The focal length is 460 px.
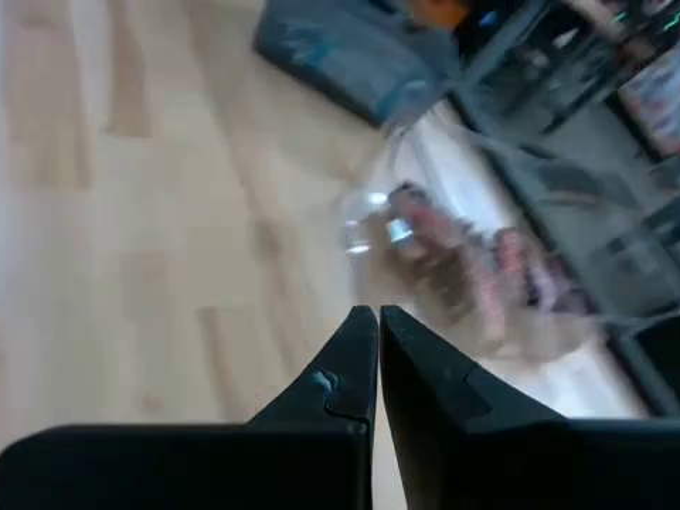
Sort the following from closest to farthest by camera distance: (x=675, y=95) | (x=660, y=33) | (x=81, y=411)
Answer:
(x=81, y=411) < (x=660, y=33) < (x=675, y=95)

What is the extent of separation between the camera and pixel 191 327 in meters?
0.250

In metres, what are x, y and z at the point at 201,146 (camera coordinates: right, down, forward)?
(-0.099, -0.078, 0.332)

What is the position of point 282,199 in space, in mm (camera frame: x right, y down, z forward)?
(-43, -42, 345)

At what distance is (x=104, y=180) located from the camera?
273 millimetres

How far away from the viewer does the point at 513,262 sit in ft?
1.323

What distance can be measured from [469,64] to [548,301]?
116.17 inches

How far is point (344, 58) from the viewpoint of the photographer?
43.9cm

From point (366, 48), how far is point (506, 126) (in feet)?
9.978

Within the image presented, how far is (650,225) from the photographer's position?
8.711ft

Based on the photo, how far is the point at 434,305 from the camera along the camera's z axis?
0.366 metres

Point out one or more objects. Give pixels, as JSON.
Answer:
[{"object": "clear bin", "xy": [514, 269]}]

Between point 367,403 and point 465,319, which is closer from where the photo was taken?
point 367,403

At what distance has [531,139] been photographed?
330.8cm

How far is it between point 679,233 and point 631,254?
9.174 ft

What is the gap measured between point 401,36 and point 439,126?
11.5cm

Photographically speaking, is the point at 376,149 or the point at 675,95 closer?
the point at 376,149

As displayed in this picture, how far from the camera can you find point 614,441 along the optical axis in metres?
0.036
